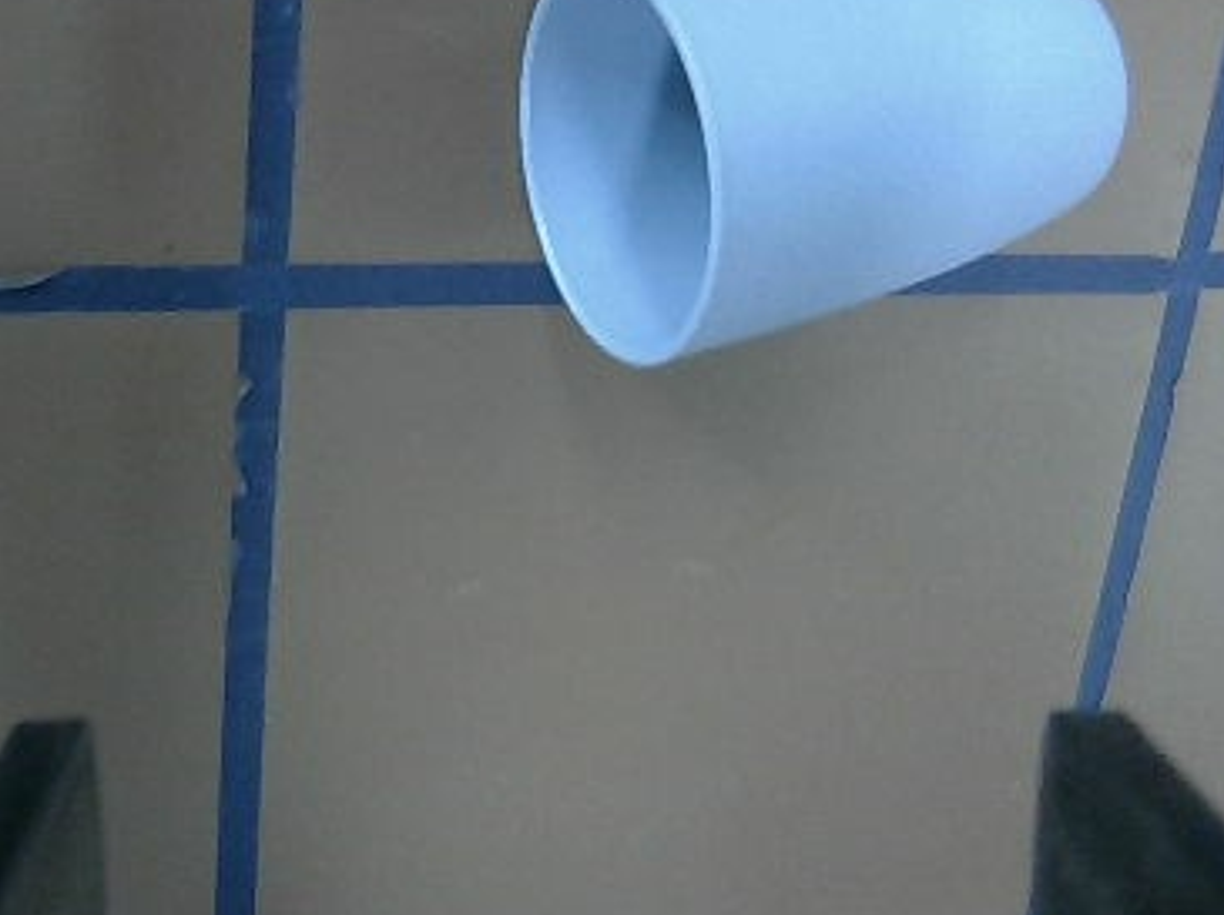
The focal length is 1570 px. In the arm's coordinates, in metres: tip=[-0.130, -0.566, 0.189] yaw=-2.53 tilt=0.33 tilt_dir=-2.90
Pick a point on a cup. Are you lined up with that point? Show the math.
Cup: pixel (772, 129)
Spot straight below the gripper: (252, 290)
Offset right in the picture ≈ 0.081 m
Offset up in the picture ≈ 0.040 m
Picture right, in the arm's axes = (cos(yaw), sin(yaw)) = (cos(-2.53), sin(-2.53)) = (-0.819, -0.574)
Picture up, in the arm's axes = (-sin(yaw), cos(yaw)) = (0.574, -0.819)
Move = offset right * picture right + offset up * picture up = 0.081 * (-0.819, -0.574) + 0.040 * (0.574, -0.819) = (-0.043, -0.079) m
Target = tip + move = (-0.130, -0.566) + (-0.043, -0.079) = (-0.173, -0.645) m
Length of the move = sqrt((-0.043)^2 + (-0.079)^2) = 0.090 m
Lined up (within 0.02 m)? 0.090 >= 0.02, so no
